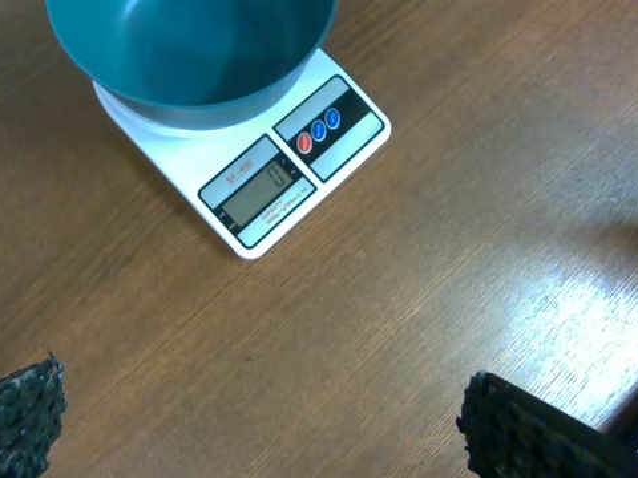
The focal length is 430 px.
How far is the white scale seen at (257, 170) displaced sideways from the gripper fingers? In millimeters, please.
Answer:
Centering the tool tip on the white scale seen at (257, 170) calls for a sideways translation of 9mm to the left.
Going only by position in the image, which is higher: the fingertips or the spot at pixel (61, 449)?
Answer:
In the image, the fingertips appear higher than the spot at pixel (61, 449).
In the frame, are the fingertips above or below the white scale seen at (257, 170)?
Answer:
The fingertips appear below the white scale seen at (257, 170) in the frame.
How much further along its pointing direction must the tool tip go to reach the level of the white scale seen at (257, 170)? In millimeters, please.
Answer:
The approach depth from the fingertips to the white scale seen at (257, 170) is about 230mm.
